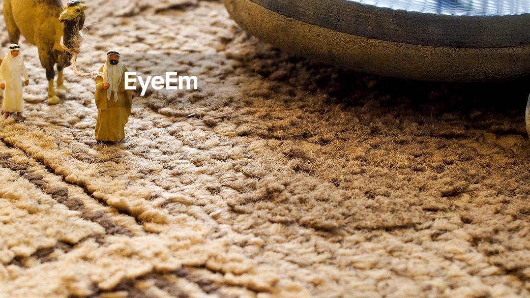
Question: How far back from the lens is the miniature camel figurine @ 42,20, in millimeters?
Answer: Roughly 275 millimeters

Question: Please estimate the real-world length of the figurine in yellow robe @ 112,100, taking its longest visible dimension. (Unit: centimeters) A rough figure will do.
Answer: Roughly 2 centimeters

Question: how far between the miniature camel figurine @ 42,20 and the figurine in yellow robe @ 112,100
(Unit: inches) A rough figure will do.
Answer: Roughly 1 inch

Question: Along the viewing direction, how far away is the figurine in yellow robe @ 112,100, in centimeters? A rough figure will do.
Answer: Roughly 26 centimeters

